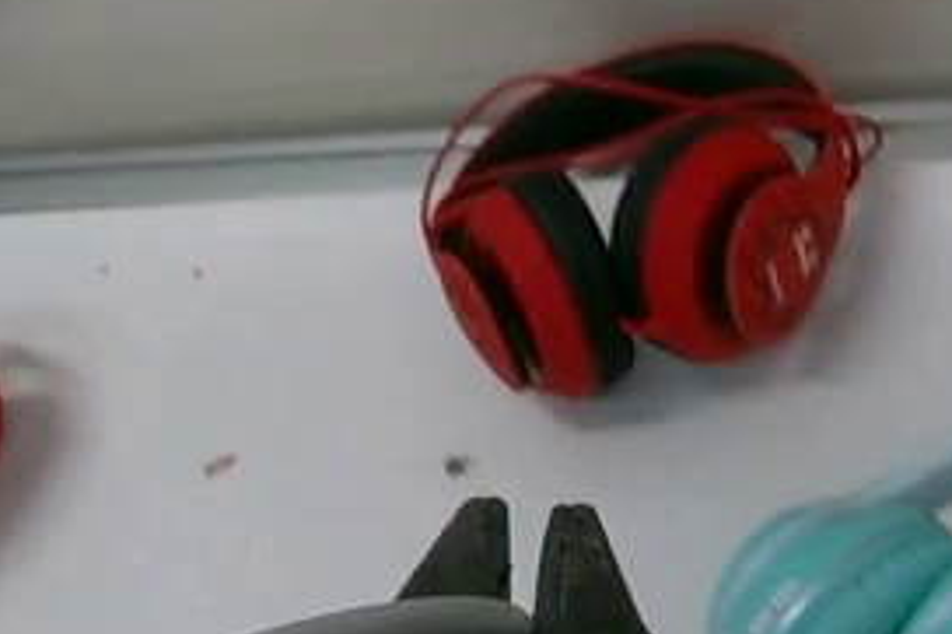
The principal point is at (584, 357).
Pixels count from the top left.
Assuming the axes x right, y down, z forward, what is the location of the headphones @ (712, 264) in centimetres relative to the camera?
4.4, -3.2, 47.6
position of the oval earcup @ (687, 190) wrt camera, x right, y down, z forward, units centimetres?
3.6, -5.7, 47.4
